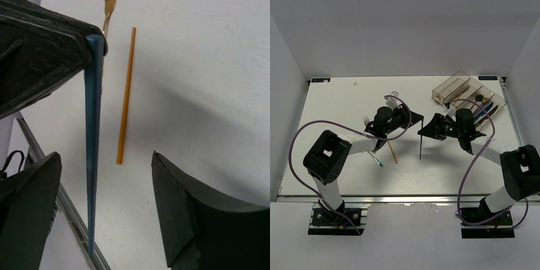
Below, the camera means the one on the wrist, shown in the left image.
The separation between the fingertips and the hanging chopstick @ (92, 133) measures three centimetres.
